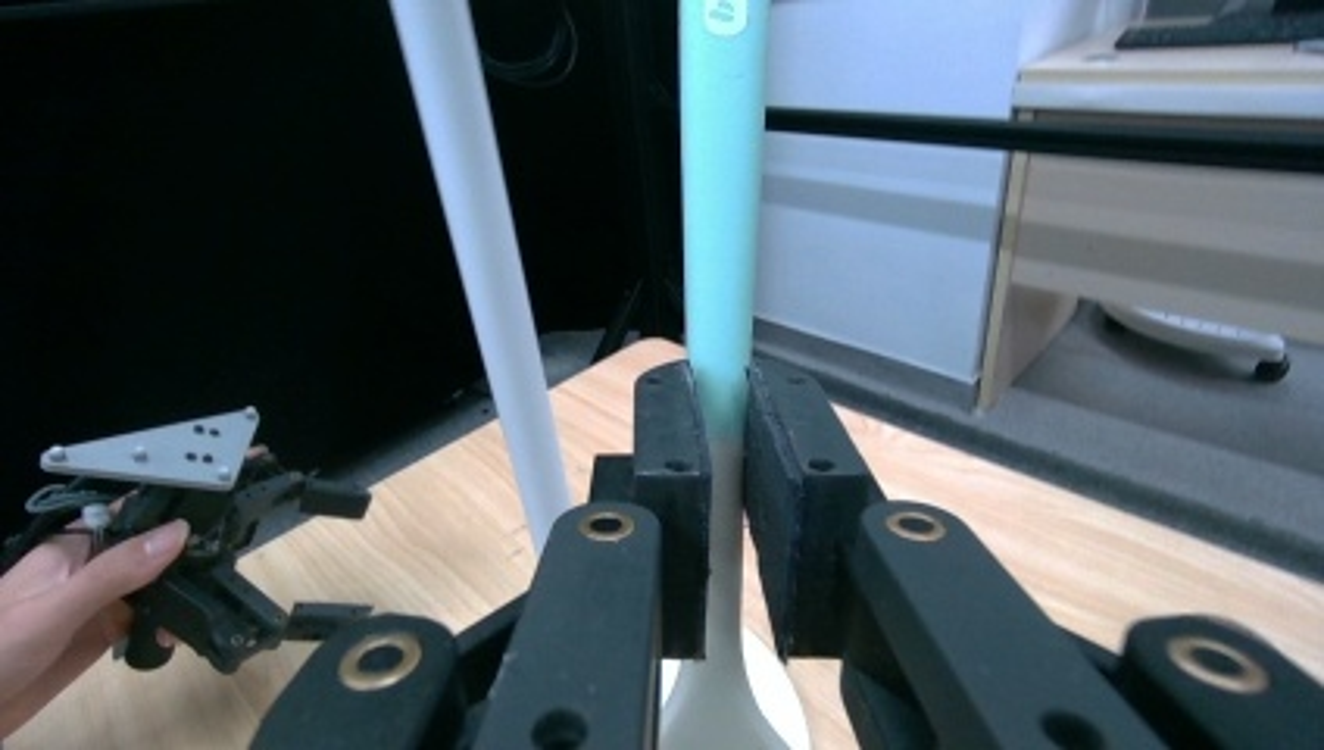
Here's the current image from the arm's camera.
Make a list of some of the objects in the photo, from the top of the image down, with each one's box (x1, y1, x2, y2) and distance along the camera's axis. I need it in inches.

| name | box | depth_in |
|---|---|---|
| white pole | [390, 0, 571, 553] | 6.7 |
| white desk | [981, 31, 1324, 406] | 44.8 |
| white office chair base | [1099, 303, 1290, 381] | 62.7 |

